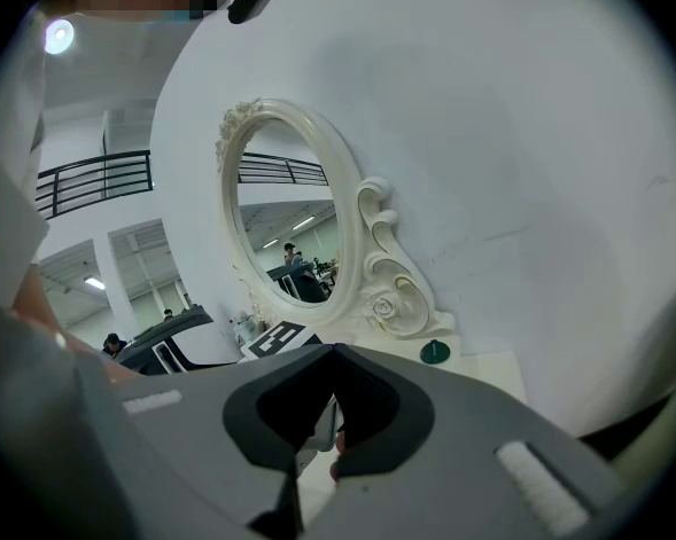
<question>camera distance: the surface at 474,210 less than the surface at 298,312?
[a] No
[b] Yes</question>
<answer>b</answer>
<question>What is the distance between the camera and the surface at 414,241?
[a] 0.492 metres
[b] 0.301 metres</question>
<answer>b</answer>
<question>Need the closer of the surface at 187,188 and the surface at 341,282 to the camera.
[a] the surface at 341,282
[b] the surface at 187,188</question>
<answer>a</answer>
